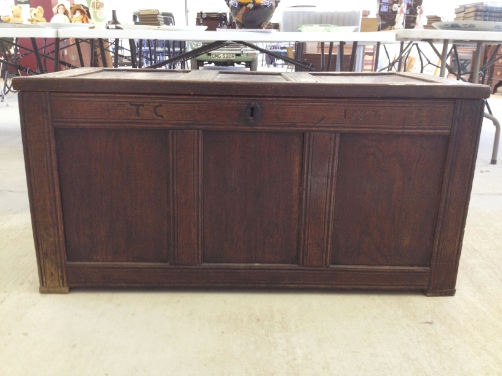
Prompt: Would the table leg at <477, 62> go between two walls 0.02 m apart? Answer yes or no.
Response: No

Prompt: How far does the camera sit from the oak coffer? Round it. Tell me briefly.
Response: Roughly 2.0 m.

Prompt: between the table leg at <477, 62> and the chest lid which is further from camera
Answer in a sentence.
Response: The table leg is the farther one.

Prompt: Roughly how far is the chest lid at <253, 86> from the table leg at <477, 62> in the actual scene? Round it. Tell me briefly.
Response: ~2.2 m

